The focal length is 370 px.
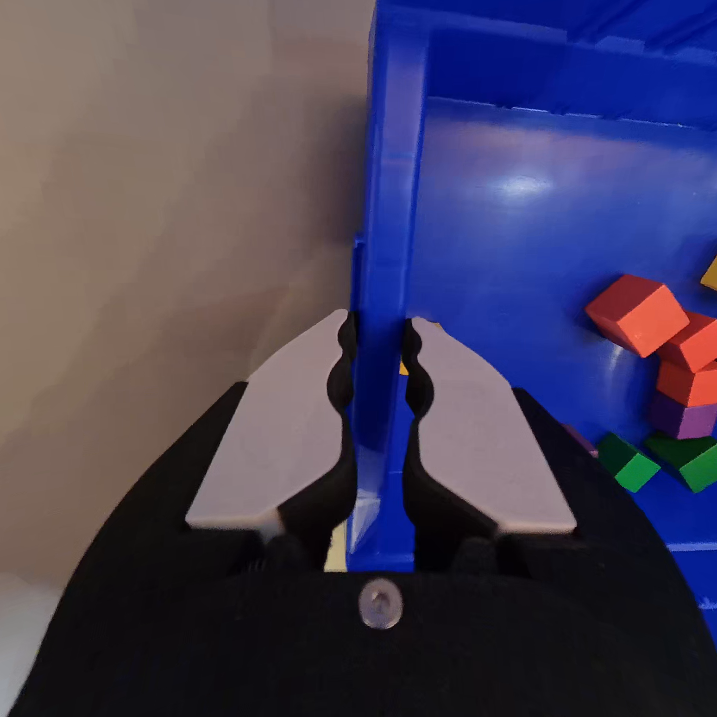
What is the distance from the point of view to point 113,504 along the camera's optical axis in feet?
0.706

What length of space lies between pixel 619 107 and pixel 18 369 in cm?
28.4

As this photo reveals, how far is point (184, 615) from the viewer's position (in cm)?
5.2

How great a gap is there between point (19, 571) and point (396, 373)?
251mm

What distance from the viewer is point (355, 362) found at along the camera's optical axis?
0.136 m

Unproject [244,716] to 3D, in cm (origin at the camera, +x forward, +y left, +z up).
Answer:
(4.4, 1.2, -3.9)

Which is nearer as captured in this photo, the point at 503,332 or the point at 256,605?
the point at 256,605

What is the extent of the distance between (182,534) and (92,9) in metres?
0.176

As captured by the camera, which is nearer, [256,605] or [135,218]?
[256,605]

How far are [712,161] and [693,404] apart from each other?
0.118 meters

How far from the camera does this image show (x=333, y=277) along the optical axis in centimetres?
17.1

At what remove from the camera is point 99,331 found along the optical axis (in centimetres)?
17.7

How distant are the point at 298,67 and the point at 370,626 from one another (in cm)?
17.2

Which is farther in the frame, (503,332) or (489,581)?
(503,332)

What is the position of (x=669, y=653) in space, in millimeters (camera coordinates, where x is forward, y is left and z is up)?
(48, -41, -38)

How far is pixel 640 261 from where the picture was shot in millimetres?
173

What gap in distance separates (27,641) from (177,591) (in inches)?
11.66

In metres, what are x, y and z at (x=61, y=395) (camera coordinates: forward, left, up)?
(0.188, 0.140, -0.016)

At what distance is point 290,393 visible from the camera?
3.66 inches

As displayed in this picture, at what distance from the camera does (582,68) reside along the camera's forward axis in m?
0.116

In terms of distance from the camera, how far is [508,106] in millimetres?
144
